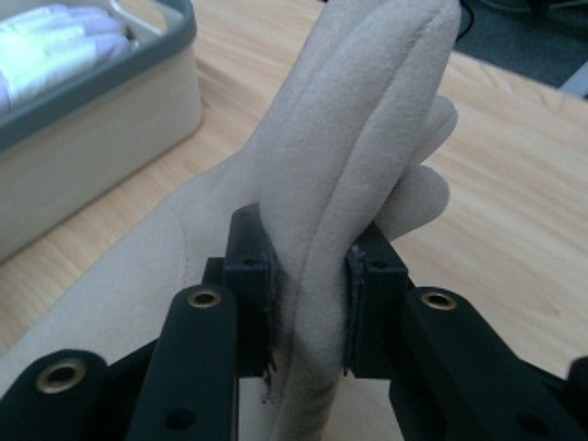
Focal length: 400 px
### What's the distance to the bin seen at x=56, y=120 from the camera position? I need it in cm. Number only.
20.3

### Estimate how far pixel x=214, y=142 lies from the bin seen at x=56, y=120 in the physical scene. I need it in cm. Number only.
11.8

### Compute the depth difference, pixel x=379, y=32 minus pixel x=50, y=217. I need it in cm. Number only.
-16.8

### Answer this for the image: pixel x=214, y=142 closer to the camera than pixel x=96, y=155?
no

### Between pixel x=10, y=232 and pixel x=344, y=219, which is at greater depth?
pixel x=10, y=232

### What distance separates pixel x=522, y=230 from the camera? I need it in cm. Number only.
25.5

